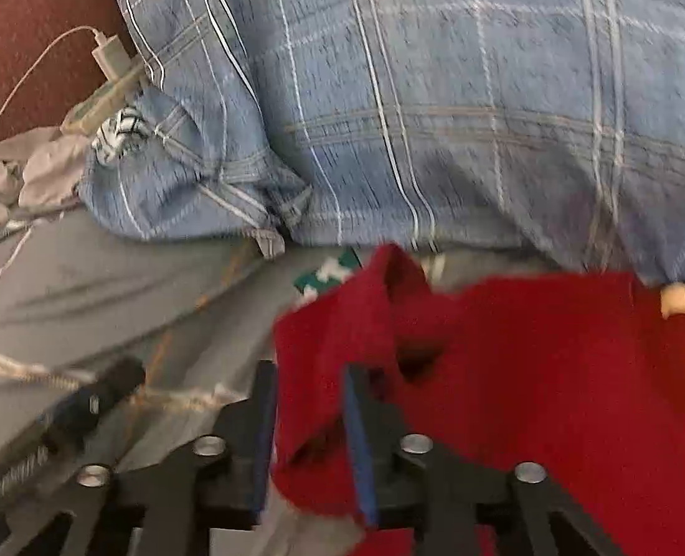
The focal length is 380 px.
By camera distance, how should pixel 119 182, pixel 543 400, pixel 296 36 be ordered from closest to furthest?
1. pixel 543 400
2. pixel 296 36
3. pixel 119 182

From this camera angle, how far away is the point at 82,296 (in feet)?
0.857

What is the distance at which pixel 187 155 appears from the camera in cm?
30.3

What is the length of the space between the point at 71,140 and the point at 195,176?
0.174m

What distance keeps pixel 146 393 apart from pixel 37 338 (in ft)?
0.346

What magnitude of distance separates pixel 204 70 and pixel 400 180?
8.41 inches

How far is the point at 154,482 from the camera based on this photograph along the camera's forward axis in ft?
0.203

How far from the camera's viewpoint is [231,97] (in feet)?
0.877

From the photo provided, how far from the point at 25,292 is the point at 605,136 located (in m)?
0.445

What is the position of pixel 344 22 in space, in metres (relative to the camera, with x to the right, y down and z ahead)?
(0.006, -0.178, 0.223)

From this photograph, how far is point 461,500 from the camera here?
0.200ft

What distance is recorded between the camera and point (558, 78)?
17.2 centimetres

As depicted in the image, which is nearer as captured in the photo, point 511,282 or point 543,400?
point 543,400

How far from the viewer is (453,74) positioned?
0.675ft

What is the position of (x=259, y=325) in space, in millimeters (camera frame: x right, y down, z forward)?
(-67, 39, 302)

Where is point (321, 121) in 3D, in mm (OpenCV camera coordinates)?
(-15, -121, 277)

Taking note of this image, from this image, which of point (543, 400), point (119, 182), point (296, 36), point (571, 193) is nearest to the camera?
point (543, 400)

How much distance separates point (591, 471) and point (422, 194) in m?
0.215

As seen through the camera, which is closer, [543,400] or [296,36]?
[543,400]

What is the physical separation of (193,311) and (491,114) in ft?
0.875

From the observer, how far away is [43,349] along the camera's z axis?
0.233 m

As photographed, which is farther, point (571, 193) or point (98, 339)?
point (98, 339)

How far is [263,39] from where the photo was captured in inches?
10.39
